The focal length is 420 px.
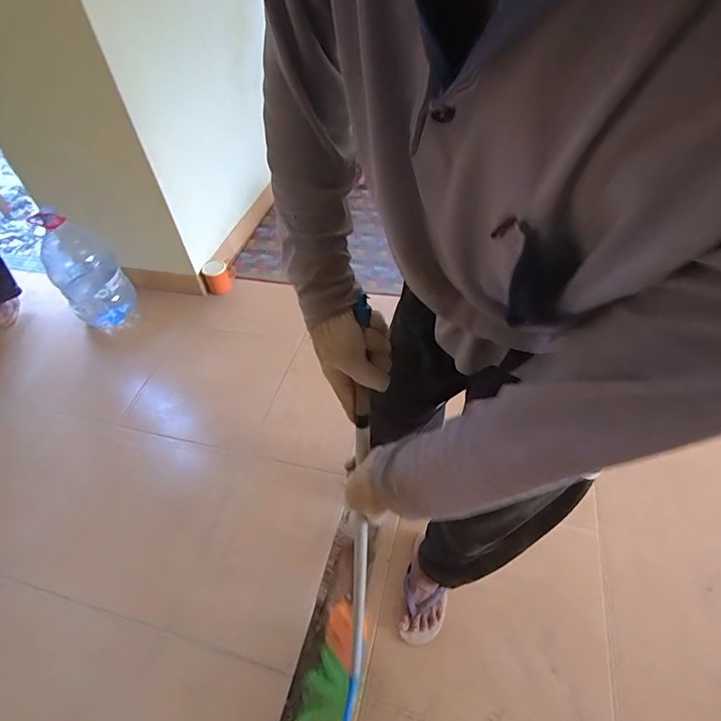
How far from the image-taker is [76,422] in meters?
1.45

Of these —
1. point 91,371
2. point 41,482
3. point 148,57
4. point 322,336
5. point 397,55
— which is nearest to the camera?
point 397,55

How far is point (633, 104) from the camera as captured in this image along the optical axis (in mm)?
146

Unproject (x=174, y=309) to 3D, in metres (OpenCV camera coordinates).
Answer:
(-0.795, -0.212, 1.777)

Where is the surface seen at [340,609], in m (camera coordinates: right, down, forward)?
(-0.051, 0.604, 0.986)

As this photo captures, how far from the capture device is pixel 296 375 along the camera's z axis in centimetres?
149.9

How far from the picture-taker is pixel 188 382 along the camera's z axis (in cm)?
154.6

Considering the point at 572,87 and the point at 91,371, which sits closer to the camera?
the point at 572,87

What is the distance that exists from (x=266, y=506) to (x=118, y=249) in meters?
1.20

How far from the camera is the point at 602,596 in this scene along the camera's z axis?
99.4 centimetres

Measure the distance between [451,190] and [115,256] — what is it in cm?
173.2

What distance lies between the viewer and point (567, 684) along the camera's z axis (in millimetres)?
873

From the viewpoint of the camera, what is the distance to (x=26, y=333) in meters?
1.71

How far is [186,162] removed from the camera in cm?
164.7

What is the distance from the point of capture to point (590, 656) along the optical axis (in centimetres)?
90.6

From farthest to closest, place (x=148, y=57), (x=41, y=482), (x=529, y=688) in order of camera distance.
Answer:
(x=148, y=57) → (x=41, y=482) → (x=529, y=688)

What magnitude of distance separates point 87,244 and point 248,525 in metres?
1.19

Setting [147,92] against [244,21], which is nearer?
[147,92]

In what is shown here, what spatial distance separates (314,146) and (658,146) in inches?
12.12

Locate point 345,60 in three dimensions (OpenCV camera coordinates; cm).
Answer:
(-0.9, -17.1, 25.3)

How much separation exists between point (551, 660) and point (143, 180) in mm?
2141

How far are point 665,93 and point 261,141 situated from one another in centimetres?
226.7
